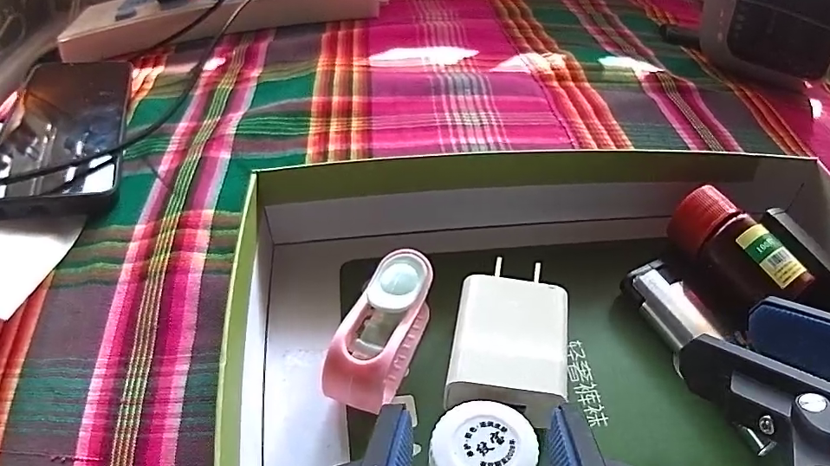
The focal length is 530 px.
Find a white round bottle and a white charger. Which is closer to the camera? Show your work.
White round bottle: pixel (485, 458), depth ≈ 12.3 cm
White charger: pixel (509, 339), depth ≈ 14.6 cm
Compare the depths: 12.3 < 14.6
Closer to the camera: white round bottle
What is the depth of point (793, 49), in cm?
31.7
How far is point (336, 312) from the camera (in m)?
0.17
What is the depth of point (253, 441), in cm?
12.9
